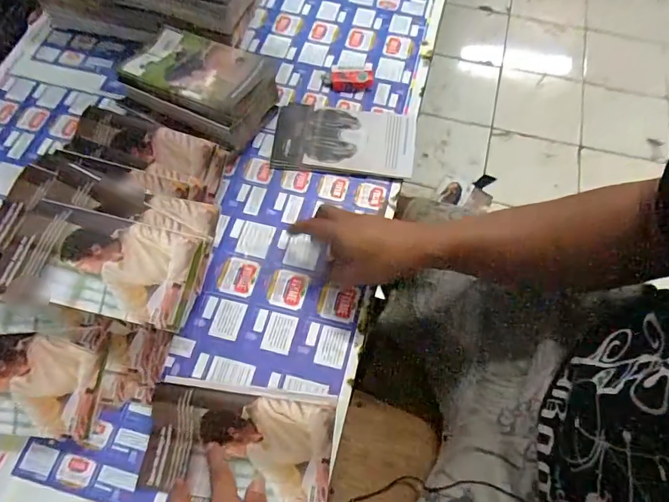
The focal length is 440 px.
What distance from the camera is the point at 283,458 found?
421mm

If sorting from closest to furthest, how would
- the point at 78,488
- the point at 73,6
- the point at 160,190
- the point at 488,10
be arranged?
the point at 78,488 → the point at 160,190 → the point at 73,6 → the point at 488,10

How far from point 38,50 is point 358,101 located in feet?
1.605

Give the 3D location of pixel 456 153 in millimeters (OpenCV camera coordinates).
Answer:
(406, -326, 1464)

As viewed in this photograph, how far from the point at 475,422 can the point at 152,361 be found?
33.6cm

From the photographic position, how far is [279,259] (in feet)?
1.691

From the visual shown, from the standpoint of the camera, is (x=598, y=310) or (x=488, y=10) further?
(x=488, y=10)

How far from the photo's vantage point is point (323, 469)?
421 mm

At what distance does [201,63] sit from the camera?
1.862 feet

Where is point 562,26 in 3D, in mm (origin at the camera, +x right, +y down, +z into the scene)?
(956, -941, 1824)

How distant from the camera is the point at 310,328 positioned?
0.487m

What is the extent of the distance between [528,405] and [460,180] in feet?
3.683

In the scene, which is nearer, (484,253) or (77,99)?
(484,253)

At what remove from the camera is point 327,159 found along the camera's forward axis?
0.568m

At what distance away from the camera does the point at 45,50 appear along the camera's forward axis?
2.201 feet

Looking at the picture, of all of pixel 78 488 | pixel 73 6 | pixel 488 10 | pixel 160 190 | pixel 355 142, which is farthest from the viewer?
pixel 488 10

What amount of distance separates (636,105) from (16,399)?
1898mm

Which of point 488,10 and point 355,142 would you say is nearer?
point 355,142

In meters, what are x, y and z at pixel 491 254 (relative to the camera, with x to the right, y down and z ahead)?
(0.154, 0.003, 0.433)

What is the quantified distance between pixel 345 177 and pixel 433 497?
14.43 inches

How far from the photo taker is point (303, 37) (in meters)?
0.686

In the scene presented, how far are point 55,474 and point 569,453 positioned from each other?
17.73 inches

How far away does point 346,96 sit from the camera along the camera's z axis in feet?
2.052
